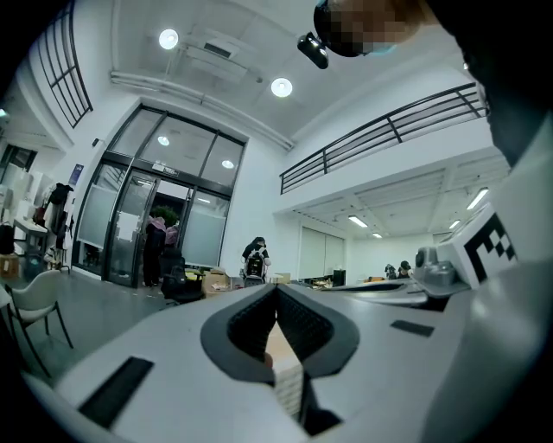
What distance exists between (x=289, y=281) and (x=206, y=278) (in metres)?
2.050

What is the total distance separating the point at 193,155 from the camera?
9.099ft

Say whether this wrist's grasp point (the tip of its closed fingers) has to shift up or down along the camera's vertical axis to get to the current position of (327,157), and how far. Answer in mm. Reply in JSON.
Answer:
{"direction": "up", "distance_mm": 1364}

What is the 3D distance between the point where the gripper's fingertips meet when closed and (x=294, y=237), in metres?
3.650

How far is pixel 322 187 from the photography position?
228.9 cm

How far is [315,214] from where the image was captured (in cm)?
361.4

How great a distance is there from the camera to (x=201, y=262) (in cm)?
262.2

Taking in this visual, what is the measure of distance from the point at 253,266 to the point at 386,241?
15.413ft

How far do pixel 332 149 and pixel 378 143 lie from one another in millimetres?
984

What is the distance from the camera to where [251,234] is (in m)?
3.035

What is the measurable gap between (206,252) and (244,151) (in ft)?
9.076

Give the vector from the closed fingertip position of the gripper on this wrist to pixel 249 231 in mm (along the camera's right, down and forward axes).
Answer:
(-637, 198, 2917)

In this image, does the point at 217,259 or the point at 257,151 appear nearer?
the point at 217,259

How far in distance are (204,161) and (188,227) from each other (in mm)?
1679

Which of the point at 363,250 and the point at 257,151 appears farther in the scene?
the point at 363,250

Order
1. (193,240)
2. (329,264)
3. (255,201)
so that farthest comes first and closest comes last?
(329,264) → (255,201) → (193,240)

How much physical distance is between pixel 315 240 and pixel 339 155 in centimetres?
277.2

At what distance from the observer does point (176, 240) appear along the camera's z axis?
236.4 cm

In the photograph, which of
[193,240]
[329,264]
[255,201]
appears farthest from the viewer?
[329,264]

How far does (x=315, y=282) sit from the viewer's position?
378.6 centimetres

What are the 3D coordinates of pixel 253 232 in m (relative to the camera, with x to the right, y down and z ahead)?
(-0.535, 0.276, 3.079)

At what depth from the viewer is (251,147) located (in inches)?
133.41

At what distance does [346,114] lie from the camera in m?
2.226

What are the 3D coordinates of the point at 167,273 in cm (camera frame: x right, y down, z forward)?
(-165.1, 80.7, 155.9)

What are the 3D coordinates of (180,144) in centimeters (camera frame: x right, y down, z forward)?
(-243.2, -193.1, 259.2)

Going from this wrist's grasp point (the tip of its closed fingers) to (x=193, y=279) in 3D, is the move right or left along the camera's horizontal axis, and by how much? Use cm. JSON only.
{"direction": "left", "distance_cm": 139.5}

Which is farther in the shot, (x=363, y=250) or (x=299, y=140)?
(x=363, y=250)
